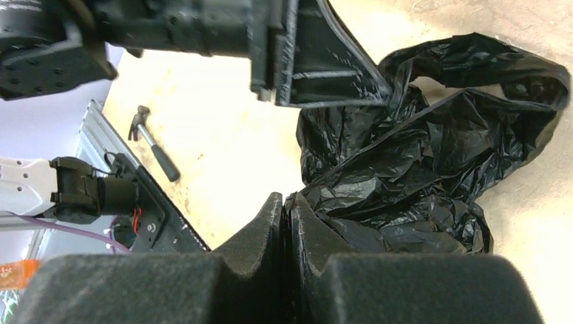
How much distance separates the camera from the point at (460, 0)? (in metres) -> 0.281 metres
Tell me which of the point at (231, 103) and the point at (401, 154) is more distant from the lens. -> the point at (231, 103)
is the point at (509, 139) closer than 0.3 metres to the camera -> yes
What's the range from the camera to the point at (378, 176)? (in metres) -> 0.211 metres
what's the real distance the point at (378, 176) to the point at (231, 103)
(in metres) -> 0.286 metres
